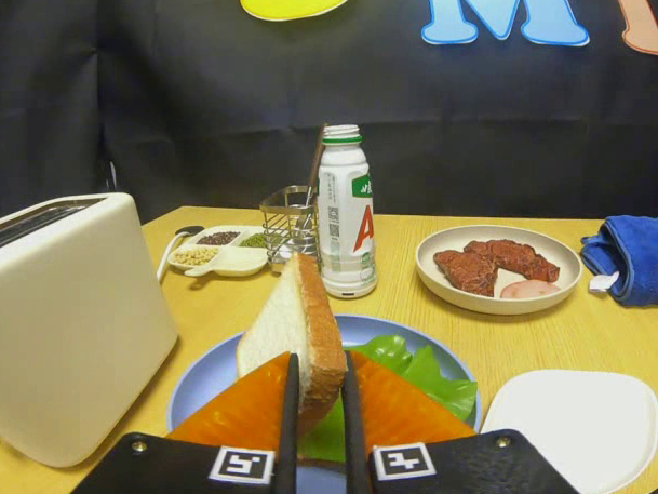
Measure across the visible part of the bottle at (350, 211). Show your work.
Real size: about 5.7 cm
Opposite edges: (317, 214), (372, 210)
Apparent size = sqrt((372 - 317)^2 + (214 - 210)^2) = 55 px
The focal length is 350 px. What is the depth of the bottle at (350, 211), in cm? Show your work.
Depth = focal length * real size / apparent size = 350 * 5.7 / 55 = 36.3 cm
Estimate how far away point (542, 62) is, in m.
0.539
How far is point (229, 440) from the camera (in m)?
0.075
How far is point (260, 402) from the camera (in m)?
0.098
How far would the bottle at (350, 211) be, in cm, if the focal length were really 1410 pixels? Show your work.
Depth = focal length * real size / apparent size = 1410 * 5.7 / 55 = 146.1 cm
